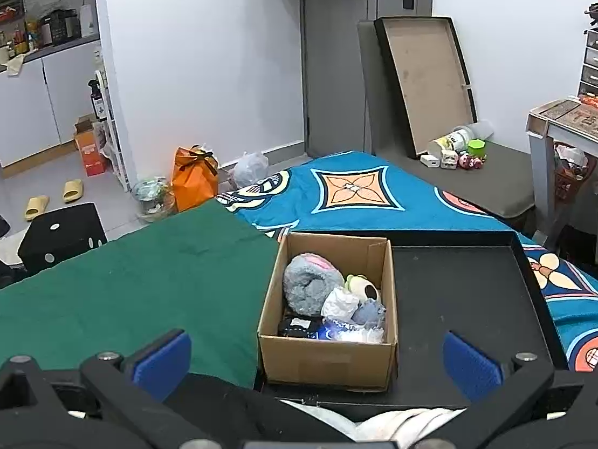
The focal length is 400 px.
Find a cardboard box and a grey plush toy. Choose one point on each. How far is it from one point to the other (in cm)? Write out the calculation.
Cardboard box: pixel (329, 362), depth ~ 42.5 cm
Grey plush toy: pixel (310, 284), depth ~ 53.0 cm
Offset across the image ~ 7.8 cm
Depth offset = 53.0 - 42.5 = 10.5 cm
Distance = sqrt(offset across the image**2 + depth offset**2) = sqrt(7.8**2 + 10.5**2) = 13.1 cm
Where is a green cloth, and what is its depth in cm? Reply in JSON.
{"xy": [108, 287], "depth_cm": 63.8}
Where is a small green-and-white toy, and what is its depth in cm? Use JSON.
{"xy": [360, 285], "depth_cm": 54.4}
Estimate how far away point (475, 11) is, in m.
1.049
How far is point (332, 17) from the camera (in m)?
1.570
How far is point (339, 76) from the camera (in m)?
1.702
